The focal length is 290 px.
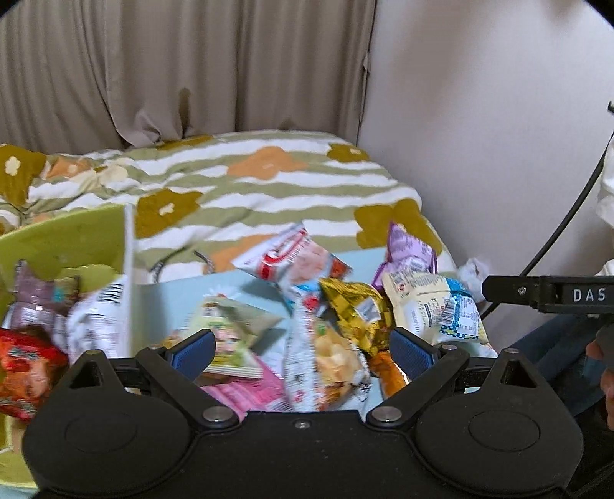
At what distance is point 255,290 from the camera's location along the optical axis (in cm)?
39.4

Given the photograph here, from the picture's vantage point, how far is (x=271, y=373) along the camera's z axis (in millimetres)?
257

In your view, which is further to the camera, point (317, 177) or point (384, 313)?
point (317, 177)

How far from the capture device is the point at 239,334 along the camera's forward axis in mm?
268

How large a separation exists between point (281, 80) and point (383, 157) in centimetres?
64.4

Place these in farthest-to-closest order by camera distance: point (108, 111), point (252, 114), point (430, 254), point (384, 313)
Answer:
point (252, 114) > point (108, 111) > point (430, 254) > point (384, 313)

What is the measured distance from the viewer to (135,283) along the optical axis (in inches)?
10.01

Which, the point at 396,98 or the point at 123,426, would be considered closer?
the point at 123,426

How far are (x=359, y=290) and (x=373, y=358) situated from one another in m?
0.082

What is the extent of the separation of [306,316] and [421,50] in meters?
1.211

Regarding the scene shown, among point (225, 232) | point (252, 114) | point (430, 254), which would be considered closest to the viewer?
point (430, 254)

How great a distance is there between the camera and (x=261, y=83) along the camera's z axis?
3.915ft

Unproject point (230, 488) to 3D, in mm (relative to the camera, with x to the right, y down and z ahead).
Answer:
(-13, 39, 39)

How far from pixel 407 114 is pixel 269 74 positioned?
684 millimetres

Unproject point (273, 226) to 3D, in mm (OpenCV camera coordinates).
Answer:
(-82, -114, 800)

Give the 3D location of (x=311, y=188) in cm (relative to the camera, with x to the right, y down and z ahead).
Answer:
(2.9, -26.6, 94.4)

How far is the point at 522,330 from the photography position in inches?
29.14

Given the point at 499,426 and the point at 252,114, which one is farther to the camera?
the point at 252,114

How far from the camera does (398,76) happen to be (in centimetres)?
103.9

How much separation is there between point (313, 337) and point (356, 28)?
1.511m

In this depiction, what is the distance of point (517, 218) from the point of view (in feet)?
2.309

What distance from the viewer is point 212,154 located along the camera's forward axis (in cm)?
102.1

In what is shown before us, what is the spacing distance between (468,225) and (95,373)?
3.595 ft
